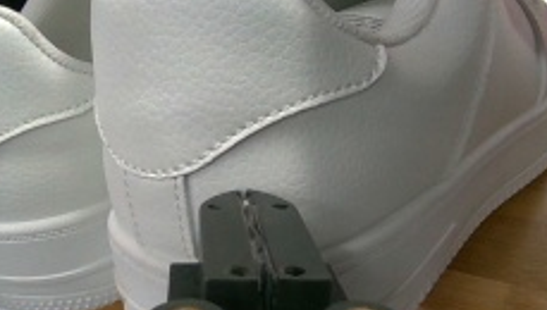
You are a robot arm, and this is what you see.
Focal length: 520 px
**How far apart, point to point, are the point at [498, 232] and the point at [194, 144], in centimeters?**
12.8 cm

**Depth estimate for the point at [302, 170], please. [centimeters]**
11.4 cm

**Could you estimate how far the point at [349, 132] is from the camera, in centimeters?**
11.6 cm

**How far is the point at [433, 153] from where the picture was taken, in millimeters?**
153 mm

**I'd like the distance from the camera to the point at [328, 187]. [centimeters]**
11.7 cm

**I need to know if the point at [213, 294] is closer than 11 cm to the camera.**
Yes

